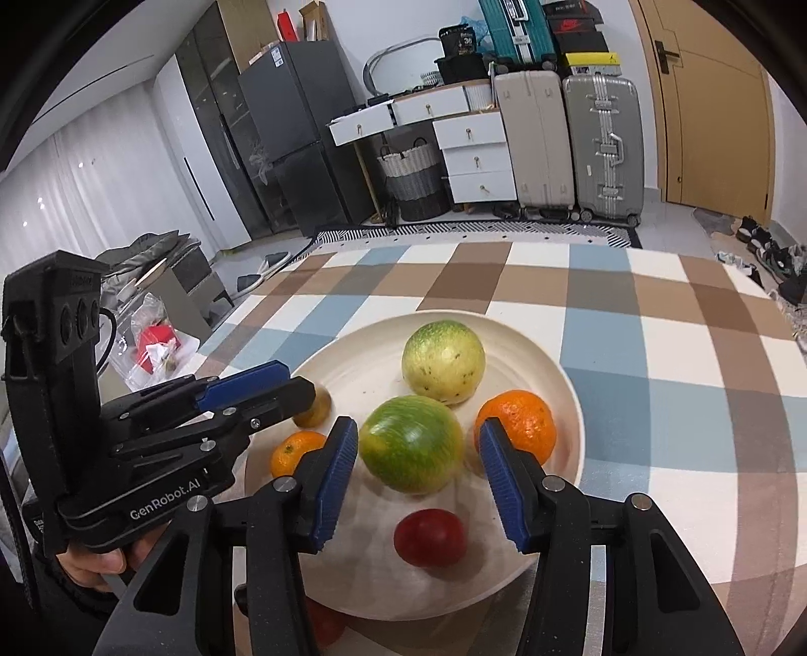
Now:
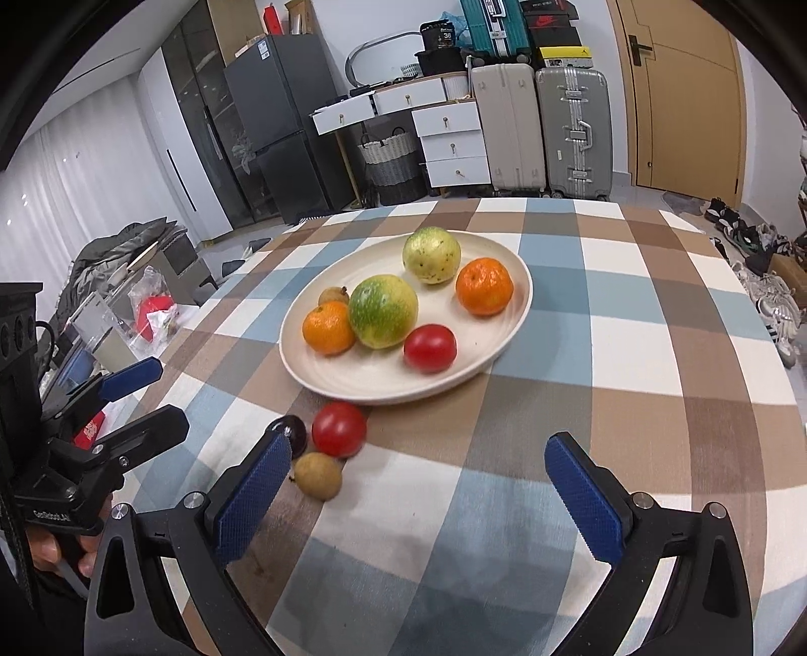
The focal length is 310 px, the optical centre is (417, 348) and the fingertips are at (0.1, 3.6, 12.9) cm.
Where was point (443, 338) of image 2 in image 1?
[448, 532]
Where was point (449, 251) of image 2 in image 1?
[468, 370]
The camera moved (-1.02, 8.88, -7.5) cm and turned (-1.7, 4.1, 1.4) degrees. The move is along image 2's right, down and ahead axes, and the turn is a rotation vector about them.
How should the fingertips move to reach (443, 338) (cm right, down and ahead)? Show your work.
Same point in image 1: (448, 532)
Lens distortion: too large to triangulate
Depth ≈ 20.1 cm
Right of the camera = (x - centre x) × depth / focal length = (443 - 417) × 20.1 / 310 = 1.7 cm
Down from the camera = (y - centre y) × depth / focal length = (338 - 348) × 20.1 / 310 = -0.6 cm
From the fingertips = (right, down, depth) - fingertips = (1.7, -0.6, 20.1) - (0.1, 3.6, 12.9) = (1.6, -4.2, 7.2) cm
Between the fingers? no
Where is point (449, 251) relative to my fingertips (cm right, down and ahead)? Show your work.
Same point in image 1: (468, 370)
Lens distortion: small
Corrected for the turn = (468, 370) rotated by (1.7, -4.1, -1.4) degrees = (446, 360)
Disparity in y = 360 - 251 = 109 px
Pixels from centre = 360 - 348 = 12 px
Depth = (focal length × move down - pixels from centre × move ahead) / disparity = (310 × 8.88 - 12 × (-7.5)) / 109 = (2752.8 - (-90)) / 109 = 2842.8 / 109 = 26.1 cm
Right of the camera ≈ 2.8 cm
Down from the camera ≈ -8.5 cm
From the fingertips = (right, down, depth) - fingertips = (2.8, -8.5, 26.1) - (0.1, 3.6, 12.9) = (2.7, -12.1, 13.2) cm
Between the fingers? no
